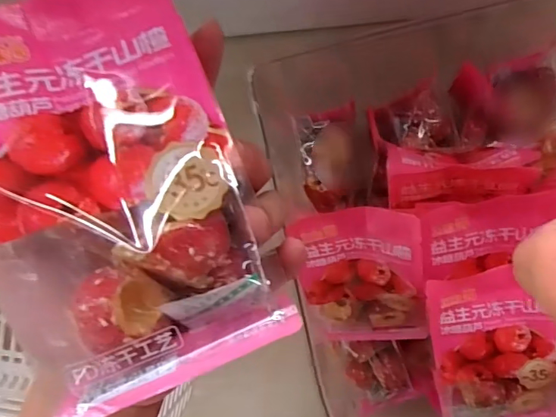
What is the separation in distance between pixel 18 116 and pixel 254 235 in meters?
0.08

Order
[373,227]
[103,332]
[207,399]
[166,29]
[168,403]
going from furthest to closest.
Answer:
[207,399] → [168,403] → [373,227] → [166,29] → [103,332]

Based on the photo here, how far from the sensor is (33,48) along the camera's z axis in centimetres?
17.3

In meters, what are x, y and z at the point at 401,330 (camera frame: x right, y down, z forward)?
(0.095, 0.093, 0.353)

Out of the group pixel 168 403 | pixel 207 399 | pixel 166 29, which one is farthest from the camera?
pixel 207 399

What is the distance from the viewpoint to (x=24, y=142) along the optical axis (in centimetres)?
15.8

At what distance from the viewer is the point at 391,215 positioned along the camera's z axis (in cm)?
25.9

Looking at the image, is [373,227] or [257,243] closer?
[257,243]

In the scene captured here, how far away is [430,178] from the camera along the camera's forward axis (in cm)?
27.2

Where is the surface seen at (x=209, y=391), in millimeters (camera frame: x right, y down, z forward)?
(-67, 185, 483)

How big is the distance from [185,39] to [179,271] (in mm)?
78

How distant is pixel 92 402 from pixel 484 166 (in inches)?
8.67

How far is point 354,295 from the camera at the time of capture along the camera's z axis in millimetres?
311

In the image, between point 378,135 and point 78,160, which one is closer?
point 78,160

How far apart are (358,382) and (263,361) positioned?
0.456ft

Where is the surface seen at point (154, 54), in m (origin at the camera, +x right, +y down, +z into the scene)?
(-0.039, -0.050, 0.170)

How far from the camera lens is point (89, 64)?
17.2cm

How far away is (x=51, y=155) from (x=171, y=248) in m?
0.04

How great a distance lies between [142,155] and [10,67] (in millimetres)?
53

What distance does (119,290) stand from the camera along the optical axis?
15.5 centimetres

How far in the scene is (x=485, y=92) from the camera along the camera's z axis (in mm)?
379

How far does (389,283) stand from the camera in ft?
0.95

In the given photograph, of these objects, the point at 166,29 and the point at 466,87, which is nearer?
the point at 166,29
